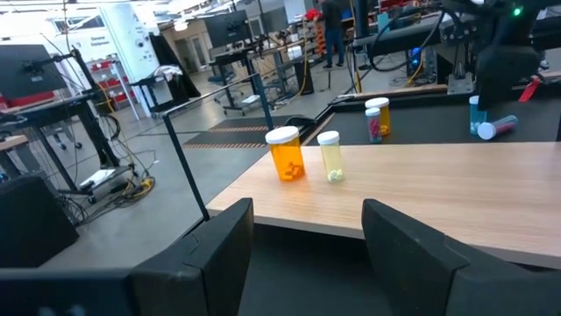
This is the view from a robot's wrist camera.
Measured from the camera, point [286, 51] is 344.9 cm away.
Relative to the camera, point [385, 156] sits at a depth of 38.3 cm.
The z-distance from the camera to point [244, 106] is 357.3 cm.
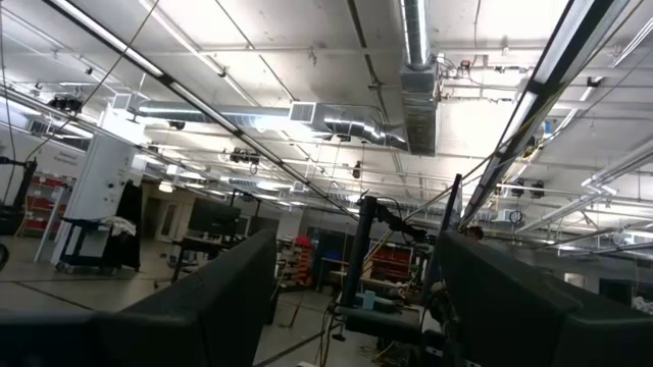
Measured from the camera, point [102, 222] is 349.6 cm away.
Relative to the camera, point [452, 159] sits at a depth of 400.2 cm.
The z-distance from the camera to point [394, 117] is 341.0 cm.
